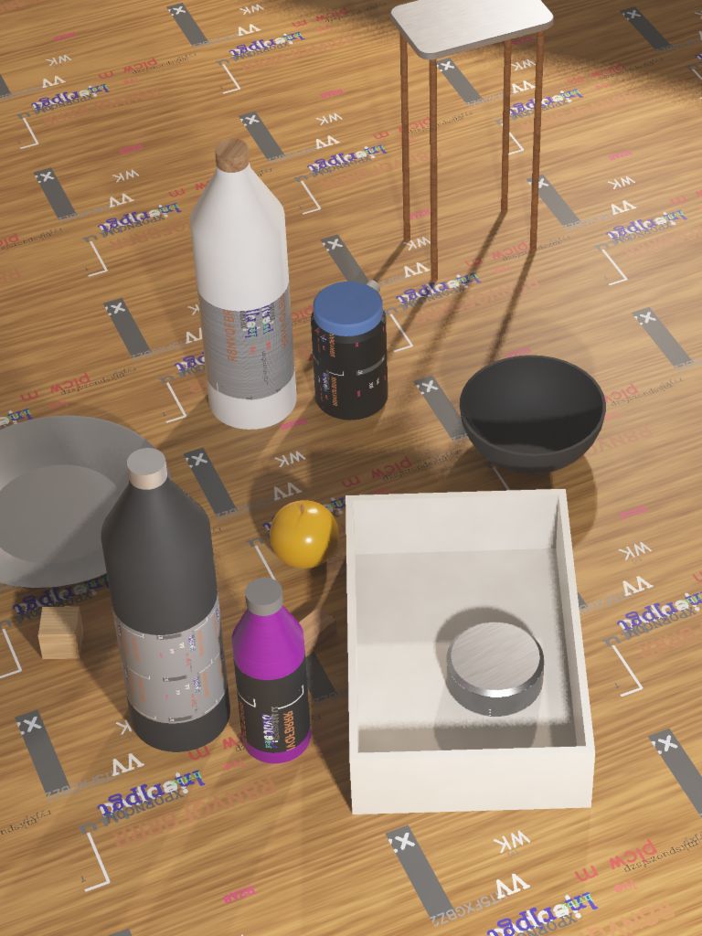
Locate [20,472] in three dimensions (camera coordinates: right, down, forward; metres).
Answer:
(-0.321, 0.004, 2.164)

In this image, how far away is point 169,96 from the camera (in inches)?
102.38

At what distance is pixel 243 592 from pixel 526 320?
1.516 ft

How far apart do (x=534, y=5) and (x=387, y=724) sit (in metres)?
0.740

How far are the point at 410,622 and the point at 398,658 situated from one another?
0.145ft

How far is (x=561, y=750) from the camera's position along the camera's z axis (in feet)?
5.968

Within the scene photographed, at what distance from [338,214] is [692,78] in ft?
1.552

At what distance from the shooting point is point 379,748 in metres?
1.917

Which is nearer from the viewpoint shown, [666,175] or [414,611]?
[414,611]

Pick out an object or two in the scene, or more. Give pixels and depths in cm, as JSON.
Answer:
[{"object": "plate", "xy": [59, 496], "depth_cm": 214.0}]

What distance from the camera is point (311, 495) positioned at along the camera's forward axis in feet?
7.009

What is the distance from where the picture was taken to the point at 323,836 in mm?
1857

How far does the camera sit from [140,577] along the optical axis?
1.766 m

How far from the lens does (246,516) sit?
2.119 m

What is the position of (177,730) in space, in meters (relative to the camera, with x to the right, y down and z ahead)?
(-0.148, 0.224, 1.904)

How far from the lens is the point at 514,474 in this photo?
2.148 meters

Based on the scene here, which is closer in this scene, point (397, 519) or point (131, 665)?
point (131, 665)

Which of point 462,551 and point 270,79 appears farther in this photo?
point 270,79
